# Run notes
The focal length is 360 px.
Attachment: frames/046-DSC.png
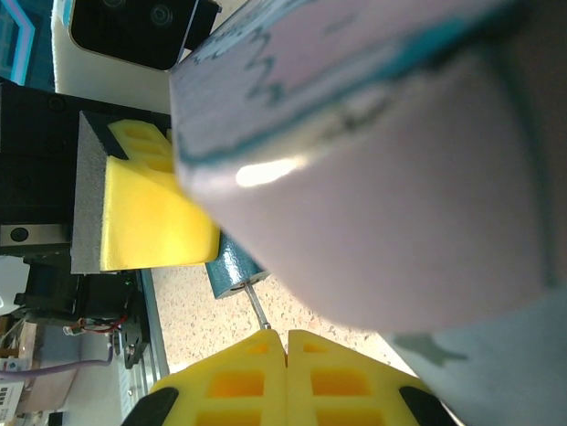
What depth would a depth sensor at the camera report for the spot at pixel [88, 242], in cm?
11.2 cm.
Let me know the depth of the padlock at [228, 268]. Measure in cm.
10.1 cm.
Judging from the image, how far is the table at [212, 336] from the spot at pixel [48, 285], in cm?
24.9 cm.
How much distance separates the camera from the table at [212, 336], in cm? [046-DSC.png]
31.9 cm.
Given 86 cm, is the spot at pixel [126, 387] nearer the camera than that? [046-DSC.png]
Yes.
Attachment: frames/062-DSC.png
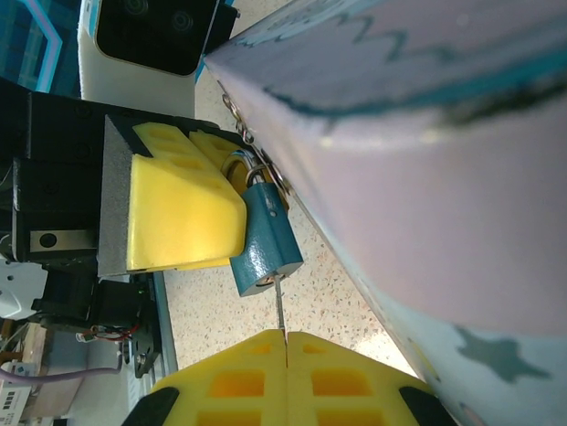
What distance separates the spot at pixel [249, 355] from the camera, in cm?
7.6 cm.
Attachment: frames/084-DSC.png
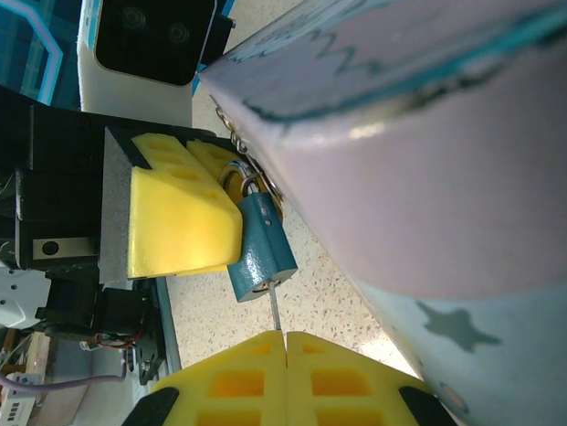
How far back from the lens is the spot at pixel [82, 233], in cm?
15.3 cm.
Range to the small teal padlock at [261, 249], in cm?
9.9 cm.
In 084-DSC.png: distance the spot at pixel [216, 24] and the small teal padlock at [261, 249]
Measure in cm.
10.8 cm.
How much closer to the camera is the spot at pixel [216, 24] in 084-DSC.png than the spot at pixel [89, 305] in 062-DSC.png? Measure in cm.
30.4 cm.
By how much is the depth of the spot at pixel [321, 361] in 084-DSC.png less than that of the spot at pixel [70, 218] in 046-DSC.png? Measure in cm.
7.9 cm.
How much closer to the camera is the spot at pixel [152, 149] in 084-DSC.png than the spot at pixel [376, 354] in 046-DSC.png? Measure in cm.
6.4 cm.
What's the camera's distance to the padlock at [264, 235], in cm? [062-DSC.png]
9.7 cm.
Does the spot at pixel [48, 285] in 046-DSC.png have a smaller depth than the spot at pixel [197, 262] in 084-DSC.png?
No.
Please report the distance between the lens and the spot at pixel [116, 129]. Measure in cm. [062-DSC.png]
11.2 cm.
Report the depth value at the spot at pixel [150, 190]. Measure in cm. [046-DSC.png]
9.9 cm.
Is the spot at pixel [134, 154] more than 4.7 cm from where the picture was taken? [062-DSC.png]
Yes.
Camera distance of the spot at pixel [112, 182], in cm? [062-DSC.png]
11.3 cm.
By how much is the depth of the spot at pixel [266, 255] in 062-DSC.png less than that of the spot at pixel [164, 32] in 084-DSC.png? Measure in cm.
4.8 cm.
